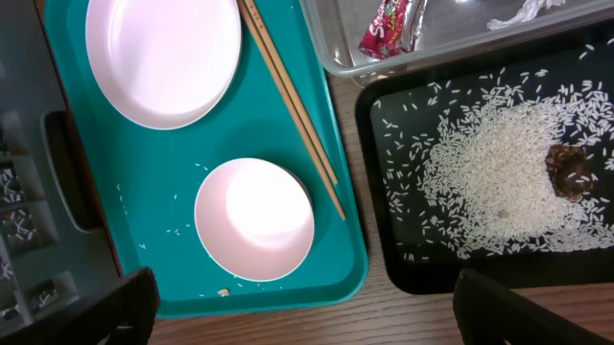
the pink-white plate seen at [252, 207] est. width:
4.9 in
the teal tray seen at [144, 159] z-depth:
14.4 in
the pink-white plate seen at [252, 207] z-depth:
13.2 in
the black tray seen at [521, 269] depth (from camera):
10.7 in
